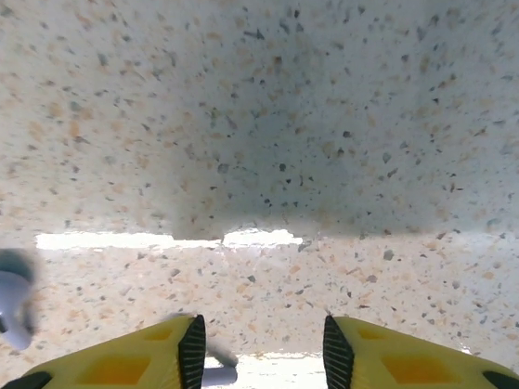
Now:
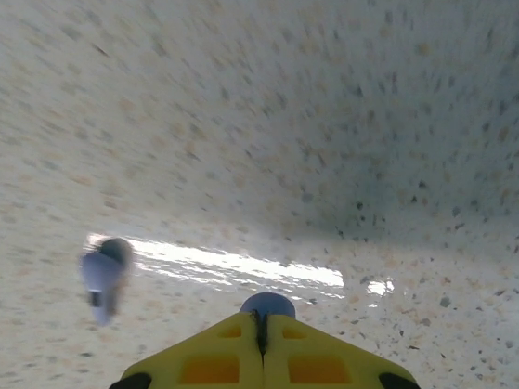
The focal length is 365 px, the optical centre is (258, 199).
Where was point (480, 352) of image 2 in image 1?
[429, 298]
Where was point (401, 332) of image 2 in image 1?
[349, 294]
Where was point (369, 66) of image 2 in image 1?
[266, 2]
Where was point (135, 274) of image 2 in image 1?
[47, 285]
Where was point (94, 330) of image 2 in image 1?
[15, 353]
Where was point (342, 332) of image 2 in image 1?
[288, 305]
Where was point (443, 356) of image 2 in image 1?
[394, 309]
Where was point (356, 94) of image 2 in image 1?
[256, 39]
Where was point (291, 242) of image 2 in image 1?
[215, 220]
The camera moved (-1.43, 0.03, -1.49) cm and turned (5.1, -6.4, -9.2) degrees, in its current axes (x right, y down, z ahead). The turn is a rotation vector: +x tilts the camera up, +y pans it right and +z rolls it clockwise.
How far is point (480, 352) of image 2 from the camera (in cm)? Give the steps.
Match in image 1: (429, 298)
Lens distortion: small
Without the rotation = (429, 298) rotated by (-5.1, 6.4, 9.2) degrees = (465, 373)
Disparity in y = 373 - 352 = 21 px
Pixels from centre = 373 - 199 = 174 px
Depth = (focal length × move down - pixels from centre × move ahead) / disparity = (365 × 0.03 - 174 × (-1.49)) / 21 = (10.95 - (-259.26)) / 21 = 270.21 / 21 = 12.9 cm
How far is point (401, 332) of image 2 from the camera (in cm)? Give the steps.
Match in image 1: (349, 294)
Lens distortion: small
Without the rotation = (349, 294) rotated by (-5.1, 6.4, 9.2) degrees = (377, 351)
Disparity in x = 377 - 401 = -24 px
Pixels from centre = 377 - 258 = 119 px
Depth = (focal length × move right - pixels from centre × move ahead) / disparity = (365 × (-1.43) - 119 × (-1.49)) / (-24) = (-521.95 - (-177.31)) / (-24) = -344.64 / (-24) = 14.4 cm
